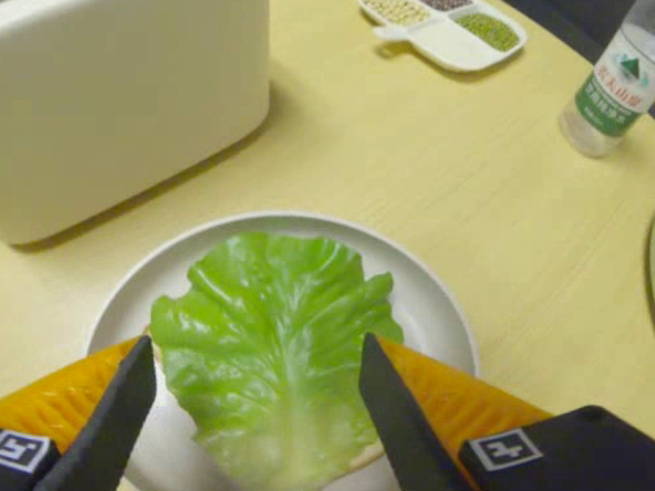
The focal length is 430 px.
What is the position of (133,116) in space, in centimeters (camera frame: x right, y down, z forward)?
(-9.8, -7.3, 18.9)

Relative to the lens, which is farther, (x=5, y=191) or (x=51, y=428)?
(x=5, y=191)

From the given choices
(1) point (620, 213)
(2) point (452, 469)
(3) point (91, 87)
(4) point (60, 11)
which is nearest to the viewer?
(2) point (452, 469)

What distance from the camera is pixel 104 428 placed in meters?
0.087

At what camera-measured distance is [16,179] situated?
0.171m

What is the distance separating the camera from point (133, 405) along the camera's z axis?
0.371ft

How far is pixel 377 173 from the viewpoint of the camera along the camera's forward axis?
297 mm

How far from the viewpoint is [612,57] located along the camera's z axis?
0.243m

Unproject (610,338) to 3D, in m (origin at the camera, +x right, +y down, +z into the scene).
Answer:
(0.216, 0.090, 0.265)

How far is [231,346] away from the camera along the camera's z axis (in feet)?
0.617

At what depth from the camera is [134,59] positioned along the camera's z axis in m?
0.156

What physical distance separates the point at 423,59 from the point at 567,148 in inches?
6.39

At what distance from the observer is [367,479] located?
0.650ft

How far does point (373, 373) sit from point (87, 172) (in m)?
0.185

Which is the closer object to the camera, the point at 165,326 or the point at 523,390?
the point at 165,326

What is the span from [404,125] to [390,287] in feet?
0.531

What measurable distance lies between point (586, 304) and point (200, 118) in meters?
0.305

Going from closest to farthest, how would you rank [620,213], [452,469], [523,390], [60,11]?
[452,469]
[60,11]
[523,390]
[620,213]

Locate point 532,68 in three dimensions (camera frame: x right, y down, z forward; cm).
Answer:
(21.8, -19.6, 36.5)

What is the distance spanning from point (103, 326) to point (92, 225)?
9.2 centimetres

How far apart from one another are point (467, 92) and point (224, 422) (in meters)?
0.339

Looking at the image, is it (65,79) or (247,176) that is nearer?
(65,79)

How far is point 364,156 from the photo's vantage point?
0.989ft
